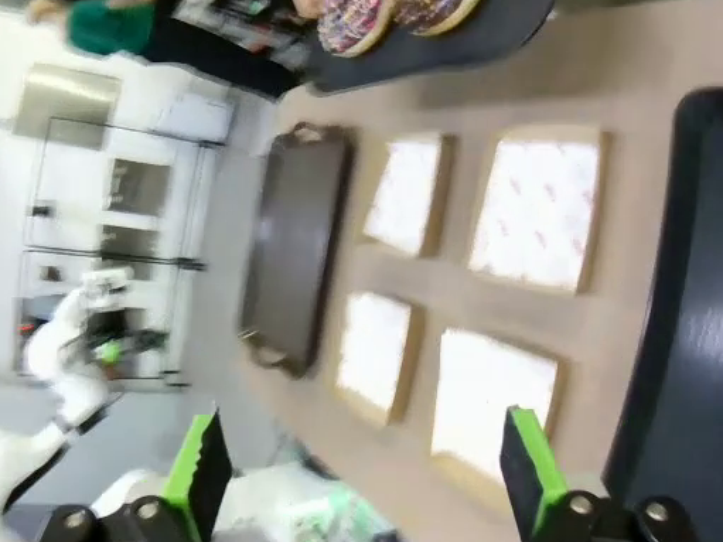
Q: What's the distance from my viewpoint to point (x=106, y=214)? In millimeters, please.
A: About 3698 mm.
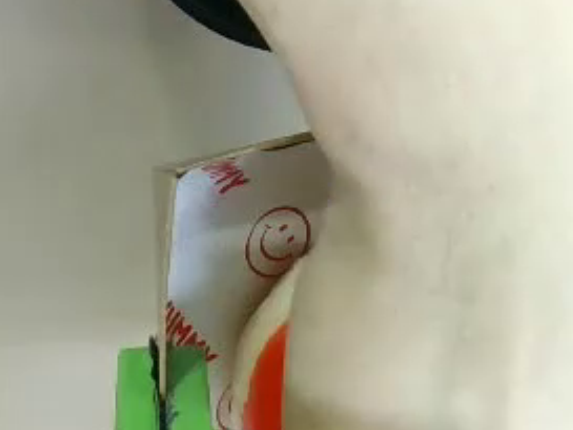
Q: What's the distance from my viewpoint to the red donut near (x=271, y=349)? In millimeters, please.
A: About 167 mm.
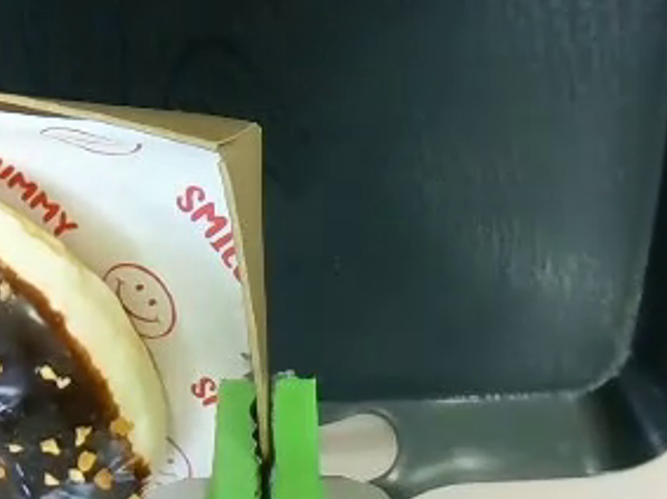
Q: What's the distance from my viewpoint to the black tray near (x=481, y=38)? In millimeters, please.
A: About 230 mm.
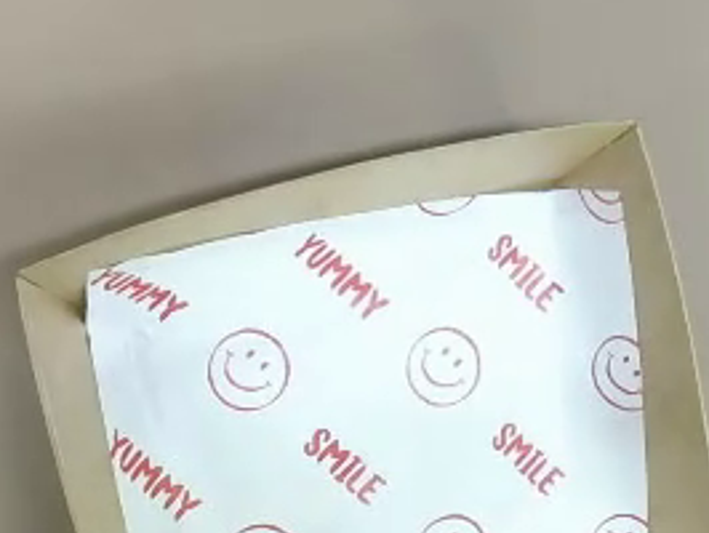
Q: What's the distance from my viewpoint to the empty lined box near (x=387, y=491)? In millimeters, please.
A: About 214 mm.
